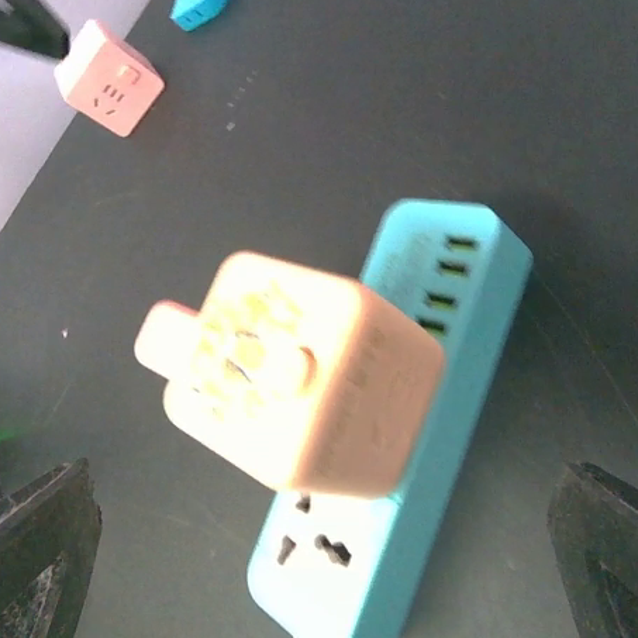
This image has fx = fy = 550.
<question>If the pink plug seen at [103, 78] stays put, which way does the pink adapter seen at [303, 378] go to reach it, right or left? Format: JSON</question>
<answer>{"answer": "left"}</answer>
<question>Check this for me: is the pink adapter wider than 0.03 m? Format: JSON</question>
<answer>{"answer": true}</answer>
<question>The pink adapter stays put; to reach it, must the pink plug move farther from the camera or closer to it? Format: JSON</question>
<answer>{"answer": "closer"}</answer>
